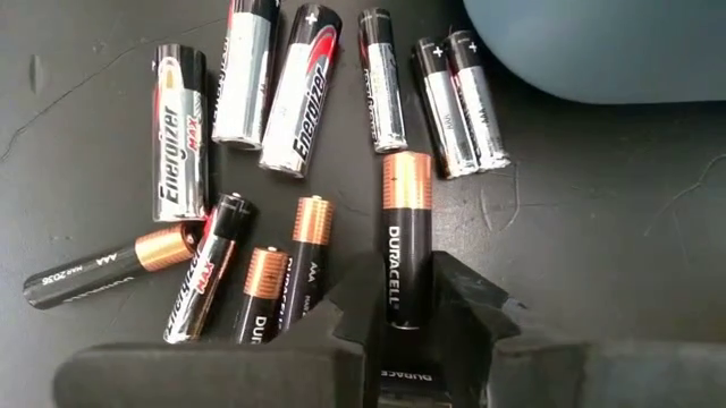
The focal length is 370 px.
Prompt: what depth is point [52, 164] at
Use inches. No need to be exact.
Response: 4 inches

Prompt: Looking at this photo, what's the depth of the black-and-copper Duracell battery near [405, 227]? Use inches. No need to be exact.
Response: 4 inches

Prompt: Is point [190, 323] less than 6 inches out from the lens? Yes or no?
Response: yes

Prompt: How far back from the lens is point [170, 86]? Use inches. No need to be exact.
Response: 4 inches

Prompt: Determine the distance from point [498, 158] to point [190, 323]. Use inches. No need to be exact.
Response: 4 inches

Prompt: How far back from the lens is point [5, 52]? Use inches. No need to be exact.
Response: 4 inches

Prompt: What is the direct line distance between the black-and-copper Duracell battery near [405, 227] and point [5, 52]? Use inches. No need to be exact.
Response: 5 inches

